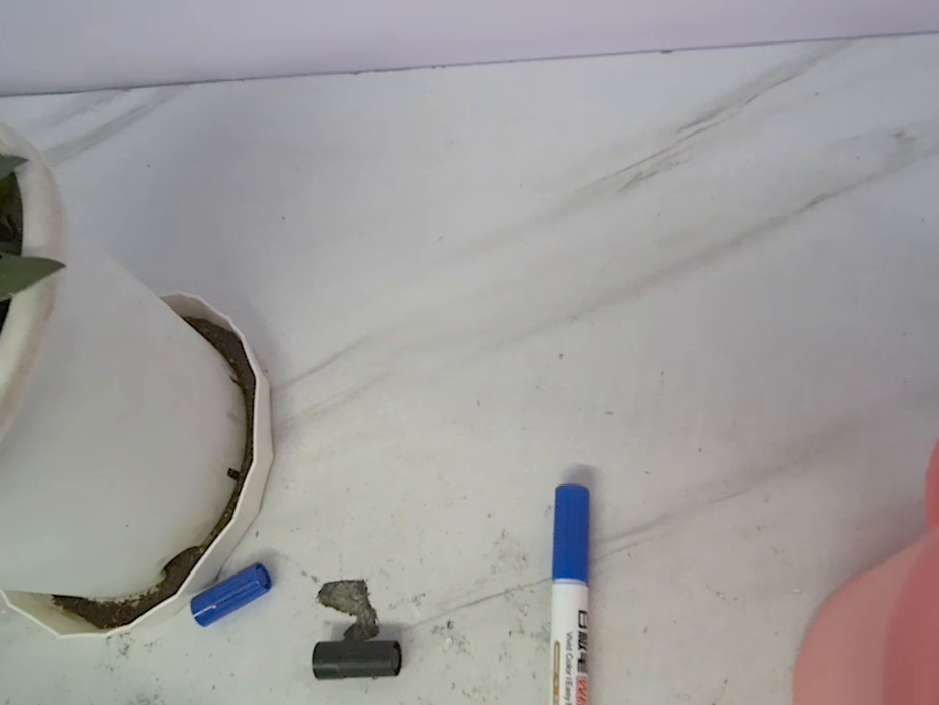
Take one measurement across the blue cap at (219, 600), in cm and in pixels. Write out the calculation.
Actual size: about 3.9 cm
Edge pixels: (192, 616), (269, 573)
Size in pixels = sqrt((269 - 192)^2 + (616 - 573)^2) = 88 px
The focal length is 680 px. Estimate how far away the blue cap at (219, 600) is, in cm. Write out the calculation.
Distance = focal length * actual size / size in pixels = 680 * 3.9 / 88 = 30.1 cm
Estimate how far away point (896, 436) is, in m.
0.241
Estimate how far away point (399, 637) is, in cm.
27.7
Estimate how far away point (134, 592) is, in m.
0.319
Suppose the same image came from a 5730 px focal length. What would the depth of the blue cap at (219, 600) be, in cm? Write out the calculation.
Distance = focal length * actual size / size in pixels = 5730 * 3.9 / 88 = 253.9 cm
